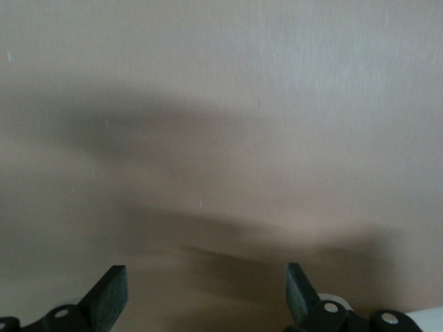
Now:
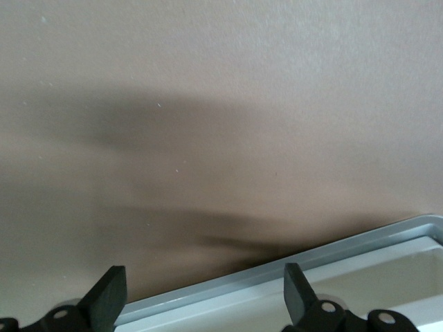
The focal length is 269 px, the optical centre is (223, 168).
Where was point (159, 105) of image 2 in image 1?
[202, 208]
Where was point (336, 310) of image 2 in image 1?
on the gripper
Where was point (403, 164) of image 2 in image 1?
[414, 275]
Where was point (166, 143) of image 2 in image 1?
[203, 240]
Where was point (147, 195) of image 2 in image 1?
[177, 282]
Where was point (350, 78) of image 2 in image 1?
[375, 202]
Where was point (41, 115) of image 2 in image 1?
[89, 204]
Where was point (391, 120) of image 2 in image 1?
[407, 238]
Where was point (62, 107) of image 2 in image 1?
[110, 200]
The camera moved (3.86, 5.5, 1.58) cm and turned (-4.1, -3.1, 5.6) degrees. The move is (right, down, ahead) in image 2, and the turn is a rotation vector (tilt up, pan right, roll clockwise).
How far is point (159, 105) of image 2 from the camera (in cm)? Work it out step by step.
Same point in image 1: (202, 208)
Lens distortion: small
With the camera's turn undone = (202, 208) rotated by (4.1, 3.1, -5.6) degrees = (220, 190)
Shift in y = 190 - 105 = 85 px
Pixels from centre = 190 - 168 = 22 px
Depth = (focal length · move down - pixels from centre · move ahead) / shift = (269 · 5.5 - 22 · 1.58) / 85 = (1479.5 - 34.76) / 85 = 1444.74 / 85 = 17.0 cm
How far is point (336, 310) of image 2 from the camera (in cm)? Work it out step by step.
Same point in image 1: it moves with the camera, so can't triangulate
Estimated depth ≈ 10.1 cm
